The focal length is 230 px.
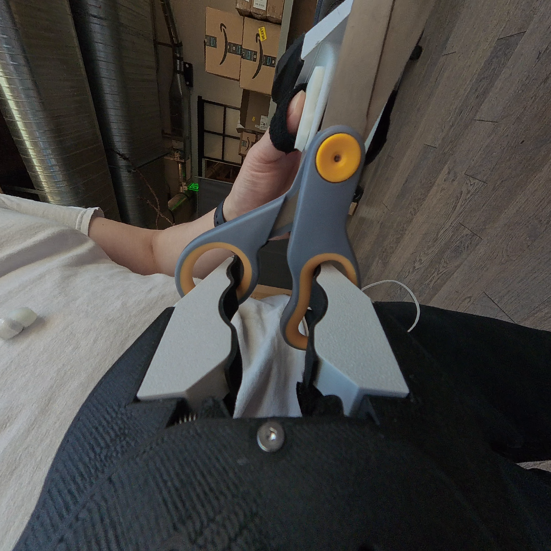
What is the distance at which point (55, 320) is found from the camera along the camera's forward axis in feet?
0.648

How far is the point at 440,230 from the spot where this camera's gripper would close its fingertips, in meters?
1.400

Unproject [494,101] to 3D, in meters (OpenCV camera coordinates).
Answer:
(0.987, -0.785, 1.041)

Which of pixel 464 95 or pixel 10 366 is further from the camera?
pixel 464 95

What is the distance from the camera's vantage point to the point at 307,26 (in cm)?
201.3

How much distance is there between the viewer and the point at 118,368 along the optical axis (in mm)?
69

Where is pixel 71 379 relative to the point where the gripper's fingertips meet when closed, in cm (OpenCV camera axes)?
(-14.5, 8.8, 1.2)

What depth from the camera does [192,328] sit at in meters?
0.082

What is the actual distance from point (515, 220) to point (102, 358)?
1269 mm

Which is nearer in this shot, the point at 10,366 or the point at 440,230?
the point at 10,366

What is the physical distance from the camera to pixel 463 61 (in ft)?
4.173

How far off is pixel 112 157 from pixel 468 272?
132.75 inches

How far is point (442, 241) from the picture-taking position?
1.190 meters

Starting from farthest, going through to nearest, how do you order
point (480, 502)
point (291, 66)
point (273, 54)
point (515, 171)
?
1. point (273, 54)
2. point (515, 171)
3. point (291, 66)
4. point (480, 502)

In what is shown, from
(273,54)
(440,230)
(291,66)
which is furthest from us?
(273,54)

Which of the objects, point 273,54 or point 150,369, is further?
point 273,54

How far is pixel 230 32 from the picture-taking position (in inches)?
77.83

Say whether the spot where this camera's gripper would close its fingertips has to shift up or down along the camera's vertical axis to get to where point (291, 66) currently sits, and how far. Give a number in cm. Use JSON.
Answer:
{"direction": "up", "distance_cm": 12.0}

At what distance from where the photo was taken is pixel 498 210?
93.5cm

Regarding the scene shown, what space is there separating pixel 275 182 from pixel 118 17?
128.04 inches

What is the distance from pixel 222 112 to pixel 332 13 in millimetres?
5165

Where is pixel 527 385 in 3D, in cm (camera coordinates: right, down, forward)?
(29.3, 12.8, 26.9)

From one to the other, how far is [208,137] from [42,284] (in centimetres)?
520.8

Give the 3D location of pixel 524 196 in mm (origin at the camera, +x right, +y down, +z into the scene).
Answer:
(914, -292, 850)

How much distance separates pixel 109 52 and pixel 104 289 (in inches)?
121.70

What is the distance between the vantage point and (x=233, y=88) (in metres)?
4.054

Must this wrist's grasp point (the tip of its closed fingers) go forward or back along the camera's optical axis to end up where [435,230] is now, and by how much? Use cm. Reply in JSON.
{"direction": "forward", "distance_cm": 110.4}
